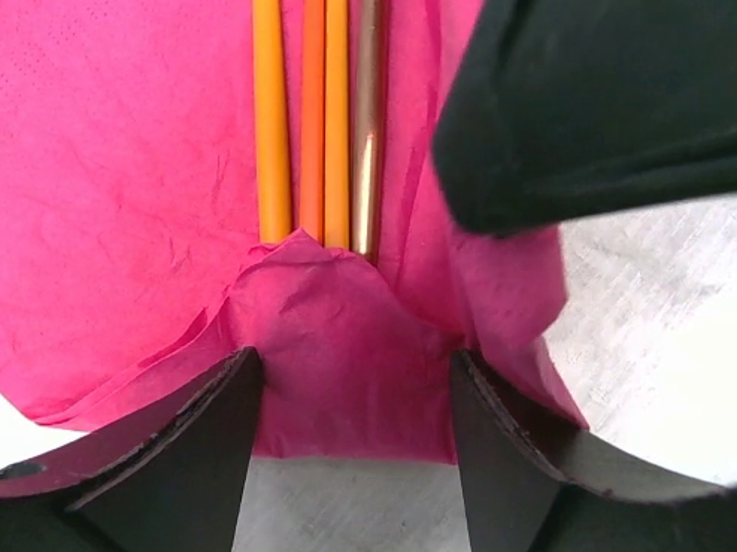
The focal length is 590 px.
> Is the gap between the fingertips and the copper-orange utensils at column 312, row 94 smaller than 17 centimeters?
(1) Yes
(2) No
(1) Yes
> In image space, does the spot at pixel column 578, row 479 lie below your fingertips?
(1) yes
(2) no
(1) yes
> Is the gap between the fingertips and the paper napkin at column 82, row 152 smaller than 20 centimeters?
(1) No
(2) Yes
(2) Yes
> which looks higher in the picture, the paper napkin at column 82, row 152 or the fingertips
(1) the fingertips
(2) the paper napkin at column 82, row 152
(2) the paper napkin at column 82, row 152
